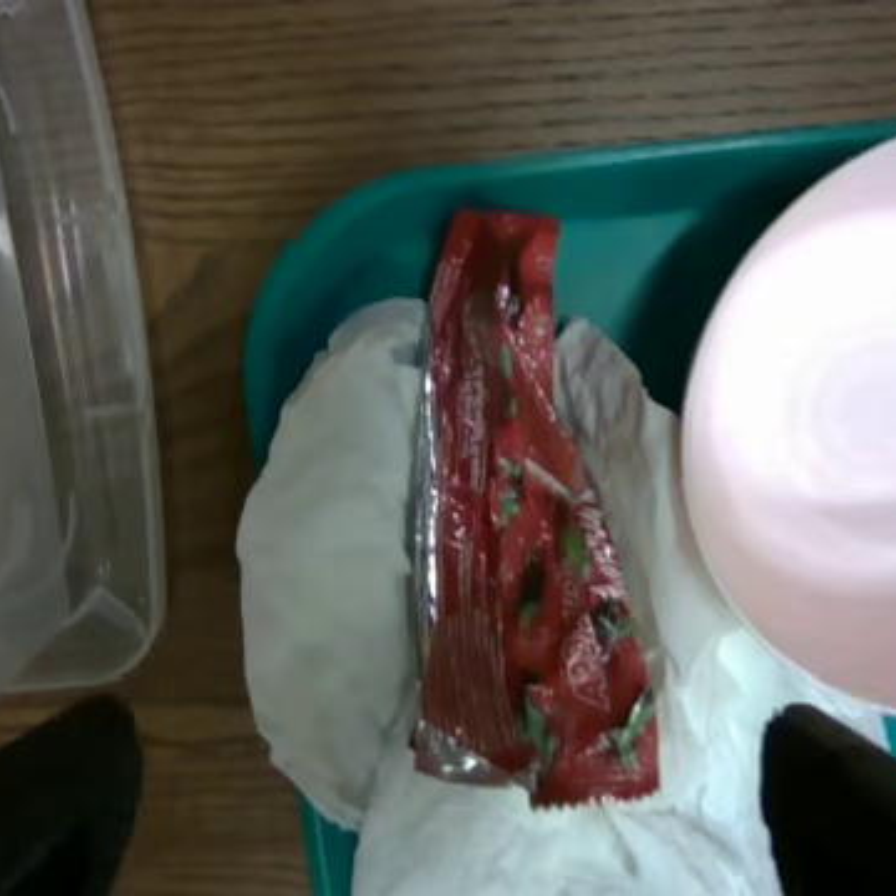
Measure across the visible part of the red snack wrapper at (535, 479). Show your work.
True span ≈ 13.5 cm
Opposite edges: (535, 215), (535, 802)
Span in pixels = 802 - 215 = 587 px
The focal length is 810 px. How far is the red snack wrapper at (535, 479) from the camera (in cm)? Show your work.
Depth = focal length * true span / span in pixels = 810 * 13.5 / 587 = 18.6 cm
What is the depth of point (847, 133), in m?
0.176
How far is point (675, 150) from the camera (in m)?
0.178
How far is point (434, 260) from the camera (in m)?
0.196
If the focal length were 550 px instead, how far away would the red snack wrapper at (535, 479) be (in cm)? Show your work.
Depth = focal length * true span / span in pixels = 550 * 13.5 / 587 = 12.6 cm
